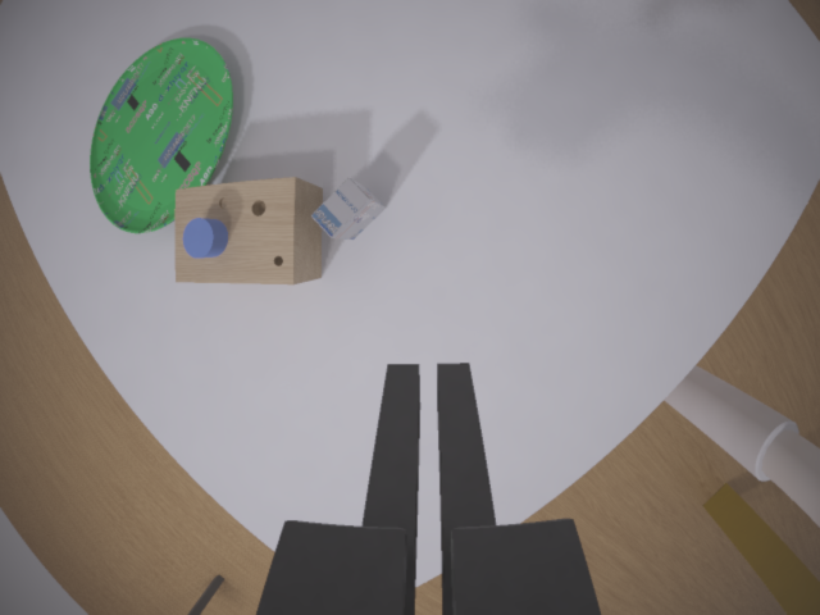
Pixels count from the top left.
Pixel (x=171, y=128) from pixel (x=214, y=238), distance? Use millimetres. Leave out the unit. 207
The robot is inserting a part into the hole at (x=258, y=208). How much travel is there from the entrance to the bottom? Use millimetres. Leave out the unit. 12
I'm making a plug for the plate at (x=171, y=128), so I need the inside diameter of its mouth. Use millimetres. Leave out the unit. 237
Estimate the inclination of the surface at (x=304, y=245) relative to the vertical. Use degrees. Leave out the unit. 0
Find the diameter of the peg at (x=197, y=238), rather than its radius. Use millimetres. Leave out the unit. 33
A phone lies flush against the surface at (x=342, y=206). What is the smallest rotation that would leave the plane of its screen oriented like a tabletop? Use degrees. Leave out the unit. 0
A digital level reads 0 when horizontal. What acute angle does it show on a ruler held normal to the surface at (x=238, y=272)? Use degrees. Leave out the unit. 90
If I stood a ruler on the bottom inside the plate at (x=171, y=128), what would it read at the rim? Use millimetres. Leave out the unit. 15
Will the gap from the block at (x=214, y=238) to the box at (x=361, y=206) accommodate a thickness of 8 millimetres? Yes.
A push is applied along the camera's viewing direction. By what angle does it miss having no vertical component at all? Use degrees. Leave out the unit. 79
